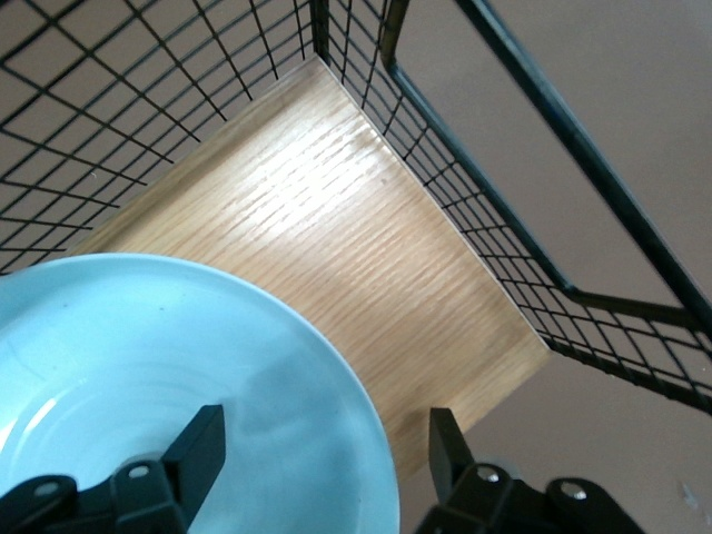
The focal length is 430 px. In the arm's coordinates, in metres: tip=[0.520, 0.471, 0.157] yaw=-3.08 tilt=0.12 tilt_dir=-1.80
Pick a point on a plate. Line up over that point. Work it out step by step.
Plate: pixel (119, 344)
Where the gripper would land: (330, 425)
Offset right in the picture ~ -0.076 m
Offset up in the picture ~ 0.033 m
Picture right, in the arm's axes = (cos(yaw), sin(yaw)) = (cos(-3.08), sin(-3.08)) = (-0.998, -0.062)
Picture up, in the arm's axes = (-sin(yaw), cos(yaw)) = (0.062, -0.998)
Move = offset right * picture right + offset up * picture up = -0.076 * (-0.998, -0.062) + 0.033 * (0.062, -0.998) = (0.078, -0.028) m
Goal = tip + move = (0.520, 0.471) + (0.078, -0.028) = (0.598, 0.443) m
Length of the move = sqrt(0.078**2 + (-0.028)**2) = 0.083 m
Lined up before the move (within 0.02 m)? 0.083 >= 0.02, so no
